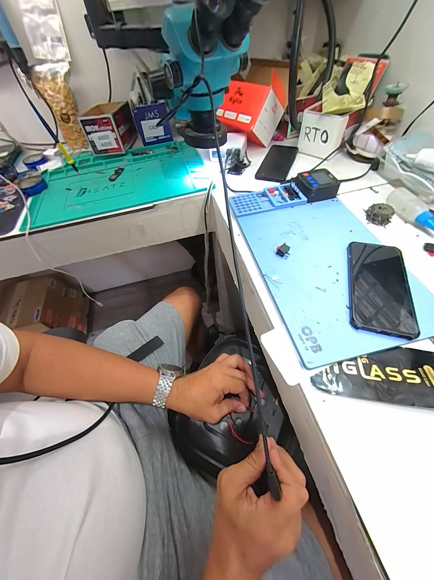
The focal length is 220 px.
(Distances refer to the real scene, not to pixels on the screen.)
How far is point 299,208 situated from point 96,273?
1.10m

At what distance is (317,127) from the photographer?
0.55 metres

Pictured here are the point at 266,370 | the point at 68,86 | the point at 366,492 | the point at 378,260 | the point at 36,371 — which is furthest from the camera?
the point at 68,86

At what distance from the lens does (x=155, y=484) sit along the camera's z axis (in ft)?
1.10

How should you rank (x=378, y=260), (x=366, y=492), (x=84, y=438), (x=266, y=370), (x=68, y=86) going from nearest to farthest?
(x=366, y=492) → (x=84, y=438) → (x=378, y=260) → (x=266, y=370) → (x=68, y=86)

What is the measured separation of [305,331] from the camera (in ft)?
0.98

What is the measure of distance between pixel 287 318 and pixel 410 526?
220 mm

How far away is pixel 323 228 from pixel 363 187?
0.634 ft

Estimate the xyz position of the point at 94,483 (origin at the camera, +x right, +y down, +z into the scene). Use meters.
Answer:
(-0.133, 0.209, 0.242)

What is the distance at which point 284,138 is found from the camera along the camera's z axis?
67.7cm

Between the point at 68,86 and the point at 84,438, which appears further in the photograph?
the point at 68,86

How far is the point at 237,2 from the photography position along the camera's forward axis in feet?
0.96

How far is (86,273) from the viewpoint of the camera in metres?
1.18

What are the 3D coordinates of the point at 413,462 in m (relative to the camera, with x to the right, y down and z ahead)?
(0.202, 0.178, 0.229)

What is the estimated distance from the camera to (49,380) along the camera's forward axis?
0.33m

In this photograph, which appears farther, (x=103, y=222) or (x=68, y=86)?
(x=68, y=86)

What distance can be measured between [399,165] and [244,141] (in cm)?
36.2

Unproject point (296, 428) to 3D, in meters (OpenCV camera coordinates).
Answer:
(0.118, 0.205, 0.331)

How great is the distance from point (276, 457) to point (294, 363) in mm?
106

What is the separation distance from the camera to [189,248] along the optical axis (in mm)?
1043

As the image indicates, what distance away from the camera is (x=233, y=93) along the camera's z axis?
1.906 feet

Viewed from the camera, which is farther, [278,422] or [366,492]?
[278,422]

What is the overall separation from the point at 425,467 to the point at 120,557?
12.94 inches
